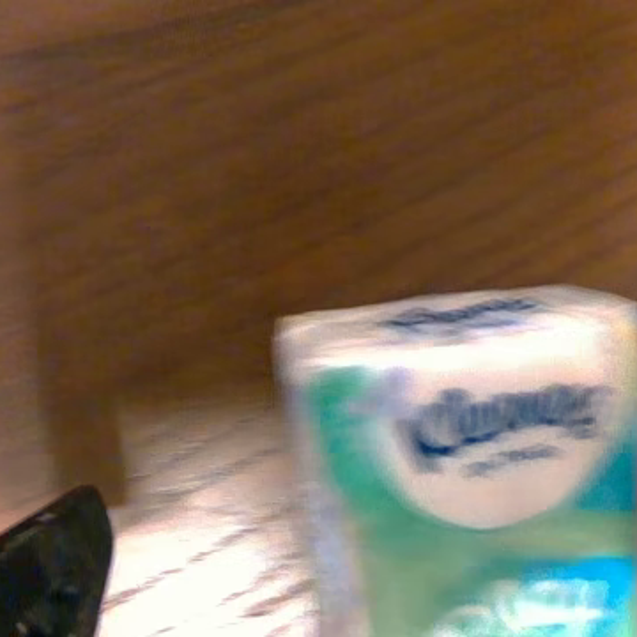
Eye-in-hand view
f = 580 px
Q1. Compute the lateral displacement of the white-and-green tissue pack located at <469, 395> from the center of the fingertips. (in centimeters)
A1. Maybe 1.3 centimeters right.

